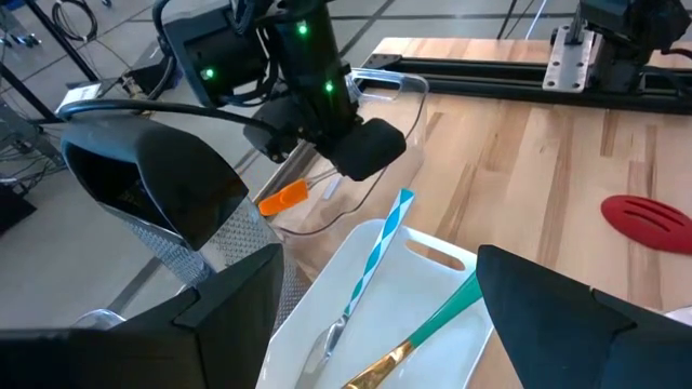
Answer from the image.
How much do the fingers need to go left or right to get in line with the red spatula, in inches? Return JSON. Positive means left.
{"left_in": -11.3}
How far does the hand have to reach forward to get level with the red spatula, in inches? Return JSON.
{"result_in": 8.6}
